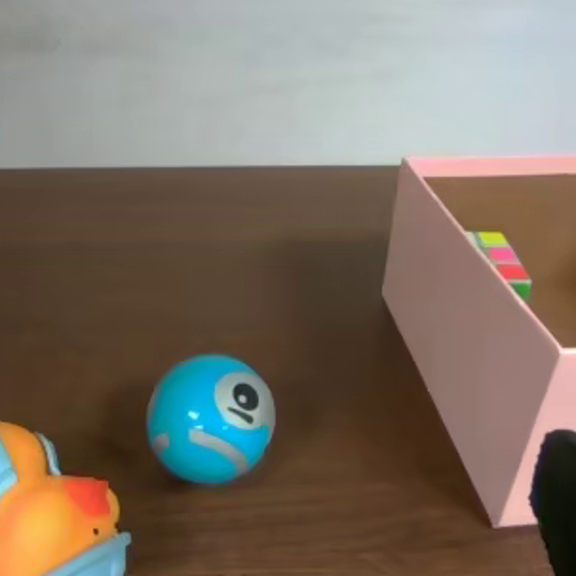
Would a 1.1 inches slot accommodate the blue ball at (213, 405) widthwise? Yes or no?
no
